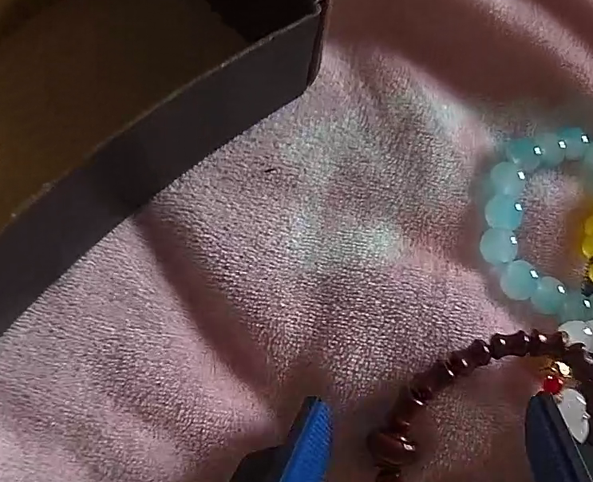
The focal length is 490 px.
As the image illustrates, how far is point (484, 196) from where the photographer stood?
14.1cm

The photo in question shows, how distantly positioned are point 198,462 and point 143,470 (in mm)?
15

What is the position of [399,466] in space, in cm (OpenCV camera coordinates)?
(2.5, 6.0, 11.8)

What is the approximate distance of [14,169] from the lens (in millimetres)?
132

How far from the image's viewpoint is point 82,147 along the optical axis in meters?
0.135

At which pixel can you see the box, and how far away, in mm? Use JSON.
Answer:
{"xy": [29, 88], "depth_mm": 141}

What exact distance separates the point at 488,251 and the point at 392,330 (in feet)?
0.125

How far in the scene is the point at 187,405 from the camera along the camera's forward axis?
0.393 ft

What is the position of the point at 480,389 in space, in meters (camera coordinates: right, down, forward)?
(0.049, 0.041, 0.123)

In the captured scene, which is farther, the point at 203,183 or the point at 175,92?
the point at 203,183

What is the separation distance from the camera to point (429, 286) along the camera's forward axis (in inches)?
5.18

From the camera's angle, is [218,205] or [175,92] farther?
[218,205]

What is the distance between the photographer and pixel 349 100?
0.480 ft

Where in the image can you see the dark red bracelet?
(484, 439)

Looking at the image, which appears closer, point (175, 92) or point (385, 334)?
point (175, 92)

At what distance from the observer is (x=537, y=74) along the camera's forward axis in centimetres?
14.5

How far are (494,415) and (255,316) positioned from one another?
0.233 feet

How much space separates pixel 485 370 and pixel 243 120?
3.80 inches

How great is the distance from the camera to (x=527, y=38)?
0.143m

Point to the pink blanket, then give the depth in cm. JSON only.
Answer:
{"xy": [149, 303], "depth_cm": 12.8}
